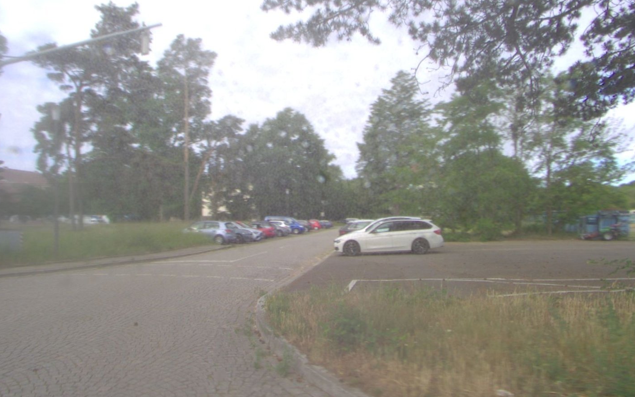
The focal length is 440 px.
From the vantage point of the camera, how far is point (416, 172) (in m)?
28.3

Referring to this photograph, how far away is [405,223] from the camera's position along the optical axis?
1864 cm

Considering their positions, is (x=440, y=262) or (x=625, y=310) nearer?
(x=625, y=310)

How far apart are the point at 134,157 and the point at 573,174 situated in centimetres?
2477

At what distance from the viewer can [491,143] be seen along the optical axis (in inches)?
957

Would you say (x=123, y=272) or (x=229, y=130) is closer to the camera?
(x=123, y=272)

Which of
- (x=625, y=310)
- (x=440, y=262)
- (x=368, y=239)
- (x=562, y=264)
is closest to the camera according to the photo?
(x=625, y=310)

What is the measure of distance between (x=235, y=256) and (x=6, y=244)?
7942 mm

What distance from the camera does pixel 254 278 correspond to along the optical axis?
11.6 meters

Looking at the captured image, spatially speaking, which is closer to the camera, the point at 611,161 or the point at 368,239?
the point at 368,239

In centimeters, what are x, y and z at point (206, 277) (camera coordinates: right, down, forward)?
(-290, 199, 1131)

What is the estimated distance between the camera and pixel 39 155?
69065mm

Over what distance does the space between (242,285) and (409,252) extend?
37.6 ft

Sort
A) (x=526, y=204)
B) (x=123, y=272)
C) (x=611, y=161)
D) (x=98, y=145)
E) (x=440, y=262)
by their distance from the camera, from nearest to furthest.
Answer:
(x=123, y=272) → (x=440, y=262) → (x=611, y=161) → (x=526, y=204) → (x=98, y=145)

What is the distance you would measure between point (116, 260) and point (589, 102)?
605 inches

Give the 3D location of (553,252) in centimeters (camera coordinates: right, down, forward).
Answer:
(891, 200, 1744)

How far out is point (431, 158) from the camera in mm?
26677

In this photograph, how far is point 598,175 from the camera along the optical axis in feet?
75.8

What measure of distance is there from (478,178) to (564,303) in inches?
754

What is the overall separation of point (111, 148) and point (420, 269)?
25.4 m

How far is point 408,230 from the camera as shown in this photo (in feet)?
60.8

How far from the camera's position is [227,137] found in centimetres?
7904

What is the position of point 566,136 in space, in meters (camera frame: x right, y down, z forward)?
(13.82, -3.27, 25.89)
